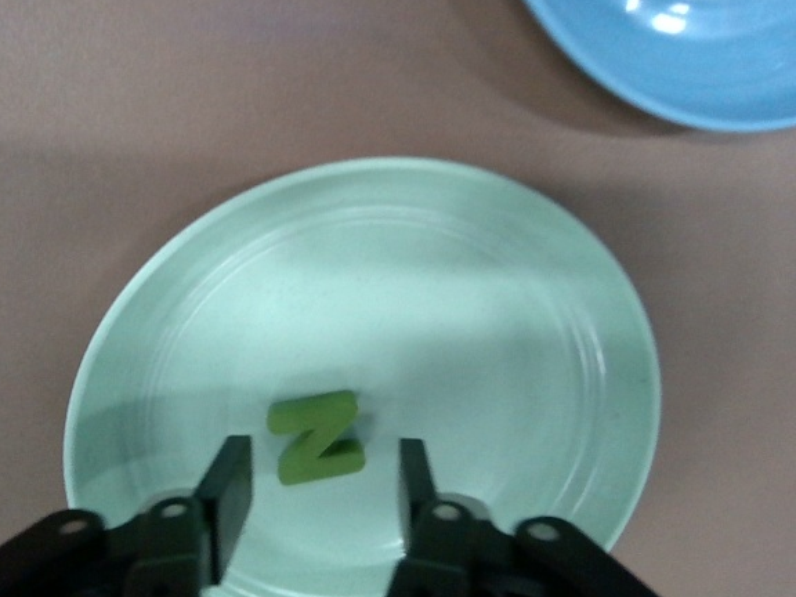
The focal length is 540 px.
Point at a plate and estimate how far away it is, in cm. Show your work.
Location: (429, 288)
Edges: (76, 380), (658, 380)
Size in the image = 658 - 76 = 582 px
Real size ~ 18.7 cm
Distance from the camera = focal length * real size / size in the image = 540 * 18.7 / 582 = 17.4 cm
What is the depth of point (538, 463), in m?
0.21
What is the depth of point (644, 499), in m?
0.23
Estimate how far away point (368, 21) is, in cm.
16.1
